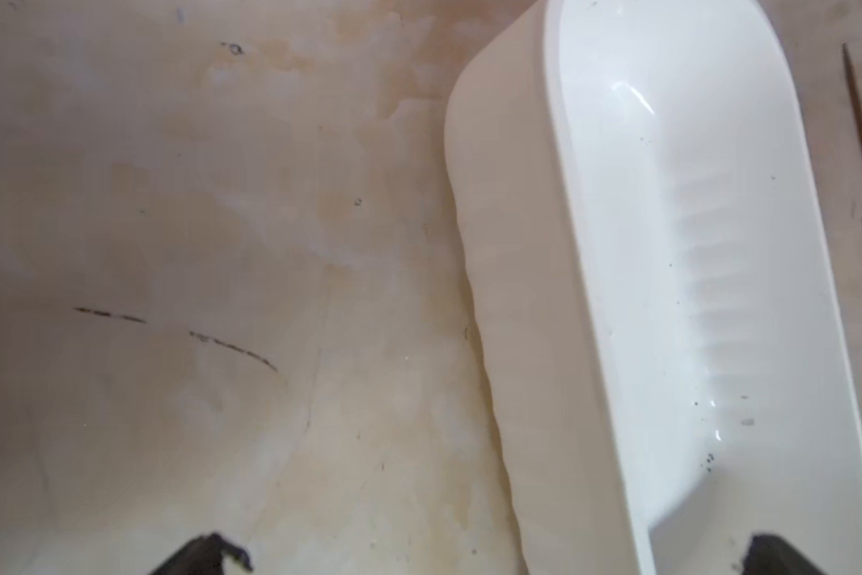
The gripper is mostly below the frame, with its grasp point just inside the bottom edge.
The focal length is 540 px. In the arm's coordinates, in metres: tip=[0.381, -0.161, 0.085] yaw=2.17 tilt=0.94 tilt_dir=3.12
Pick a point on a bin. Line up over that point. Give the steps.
Bin: pixel (503, 248)
Spot straight below the gripper: (304, 505)
Offset right in the image ≈ 0.043 m
Offset up in the image ≈ 0.070 m
Image right, in the arm's axes = (cos(yaw), sin(yaw)) = (cos(2.17), sin(2.17)) = (-0.564, 0.826)
Image up, in the arm's axes = (-sin(yaw), cos(yaw)) = (-0.826, -0.564)
Move = offset right * image right + offset up * image up = 0.043 * (-0.564, 0.826) + 0.070 * (-0.826, -0.564) = (-0.082, -0.004) m
Target = tip + move = (0.381, -0.161) + (-0.082, -0.004) = (0.299, -0.165) m
Length of the move = sqrt((-0.082)^2 + (-0.004)^2) = 0.082 m
Lined up before the move (within 0.02 m)? 0.082 >= 0.02, so no
